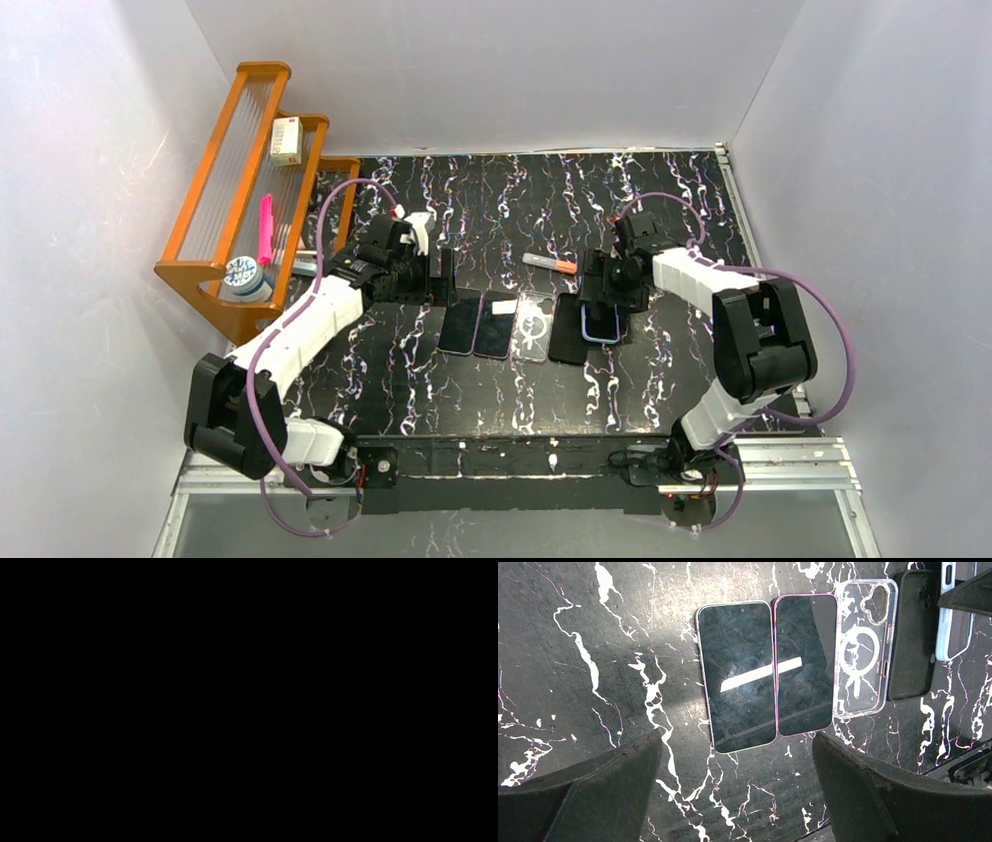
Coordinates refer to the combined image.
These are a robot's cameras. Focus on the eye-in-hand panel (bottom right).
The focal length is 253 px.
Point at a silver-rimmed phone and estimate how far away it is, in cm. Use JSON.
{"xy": [737, 676], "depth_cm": 24.7}
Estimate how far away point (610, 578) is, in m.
0.199
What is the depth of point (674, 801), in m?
0.265
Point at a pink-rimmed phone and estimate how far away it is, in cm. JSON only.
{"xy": [805, 664], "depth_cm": 26.4}
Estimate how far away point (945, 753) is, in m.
0.388
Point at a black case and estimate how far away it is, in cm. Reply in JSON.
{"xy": [913, 632], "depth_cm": 30.3}
